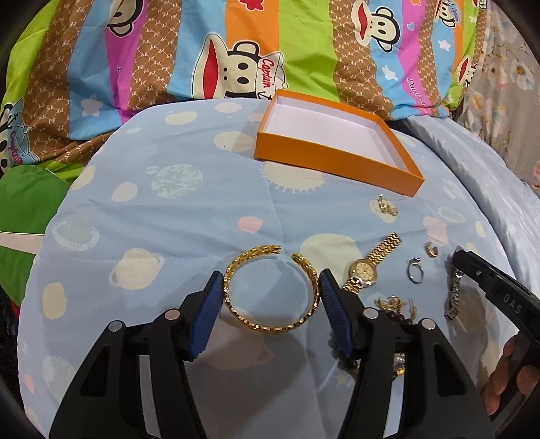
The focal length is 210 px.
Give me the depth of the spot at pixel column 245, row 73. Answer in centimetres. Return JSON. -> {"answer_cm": 35.8}
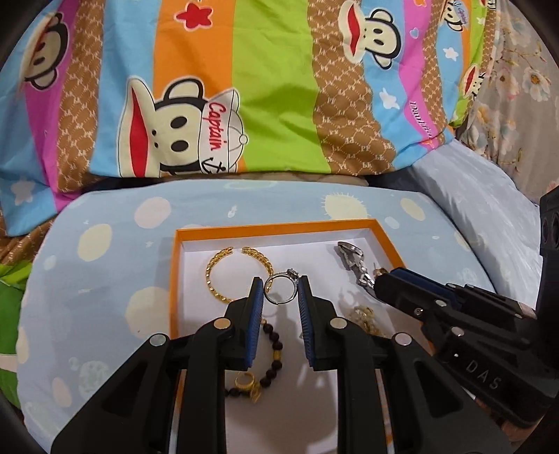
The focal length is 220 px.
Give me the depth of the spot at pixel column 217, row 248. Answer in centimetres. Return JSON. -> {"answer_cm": 19.6}
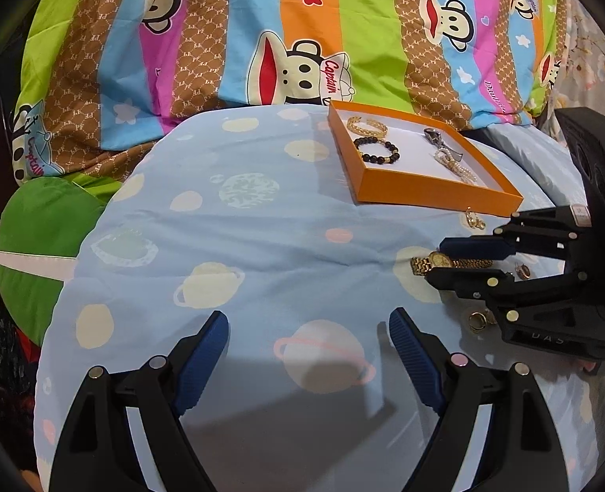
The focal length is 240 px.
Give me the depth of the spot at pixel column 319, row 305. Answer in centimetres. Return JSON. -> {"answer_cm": 13.5}
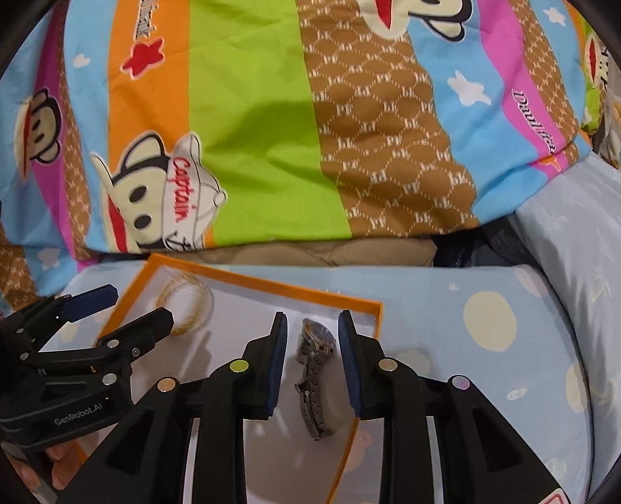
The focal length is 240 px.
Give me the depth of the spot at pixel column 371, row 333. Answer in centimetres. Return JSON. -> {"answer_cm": 15.1}
